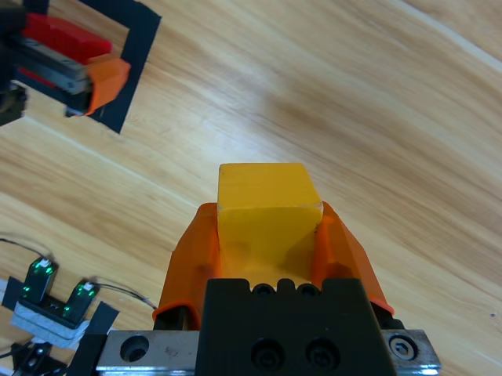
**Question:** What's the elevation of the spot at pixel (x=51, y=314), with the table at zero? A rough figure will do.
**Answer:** 2 centimeters

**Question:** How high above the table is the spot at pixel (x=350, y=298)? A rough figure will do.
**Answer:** 19 centimeters

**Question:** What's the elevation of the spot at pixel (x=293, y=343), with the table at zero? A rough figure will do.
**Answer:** 20 centimeters

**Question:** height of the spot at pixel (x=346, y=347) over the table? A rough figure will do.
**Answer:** 20 centimeters

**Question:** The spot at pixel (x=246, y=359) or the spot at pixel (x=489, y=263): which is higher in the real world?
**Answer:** The spot at pixel (x=246, y=359)

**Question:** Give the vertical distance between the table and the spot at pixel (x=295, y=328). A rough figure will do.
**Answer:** 20 centimeters

